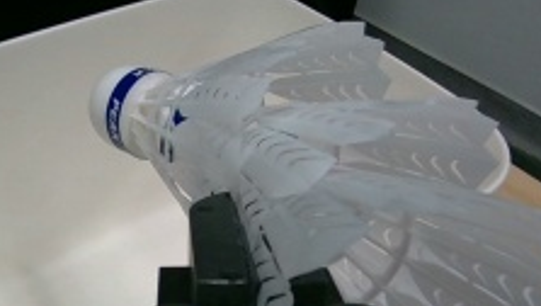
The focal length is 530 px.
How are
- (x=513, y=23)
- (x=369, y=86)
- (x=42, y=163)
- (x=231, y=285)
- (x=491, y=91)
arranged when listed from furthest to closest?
(x=491, y=91) > (x=513, y=23) > (x=42, y=163) > (x=369, y=86) > (x=231, y=285)

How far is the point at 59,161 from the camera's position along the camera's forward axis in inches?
11.14

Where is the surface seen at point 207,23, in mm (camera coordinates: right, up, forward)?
(-35, 70, 294)

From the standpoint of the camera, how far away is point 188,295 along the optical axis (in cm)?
8.3

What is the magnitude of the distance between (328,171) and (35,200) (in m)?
0.22

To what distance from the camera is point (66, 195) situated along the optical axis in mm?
297

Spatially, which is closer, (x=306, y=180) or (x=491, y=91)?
(x=306, y=180)

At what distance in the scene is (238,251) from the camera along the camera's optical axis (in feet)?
0.28

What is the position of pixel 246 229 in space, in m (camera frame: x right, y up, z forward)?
(-0.005, -0.014, 0.096)

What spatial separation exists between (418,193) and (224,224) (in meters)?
0.05

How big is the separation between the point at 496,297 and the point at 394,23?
154.0 cm

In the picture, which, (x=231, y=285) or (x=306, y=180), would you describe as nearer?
(x=231, y=285)

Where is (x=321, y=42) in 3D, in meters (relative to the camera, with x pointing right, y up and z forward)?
(0.015, 0.033, 0.169)

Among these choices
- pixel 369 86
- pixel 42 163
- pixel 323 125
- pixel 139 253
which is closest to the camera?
pixel 323 125

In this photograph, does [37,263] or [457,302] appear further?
[37,263]

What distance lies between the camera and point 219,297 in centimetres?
7.7

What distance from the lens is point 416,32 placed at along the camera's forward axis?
60.57 inches

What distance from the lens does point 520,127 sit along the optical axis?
144.6cm

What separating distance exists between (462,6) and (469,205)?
4.660ft

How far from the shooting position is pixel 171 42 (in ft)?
0.94

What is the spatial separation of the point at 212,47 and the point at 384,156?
0.18 meters

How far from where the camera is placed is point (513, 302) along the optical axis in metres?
0.11

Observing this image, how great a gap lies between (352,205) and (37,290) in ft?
0.81
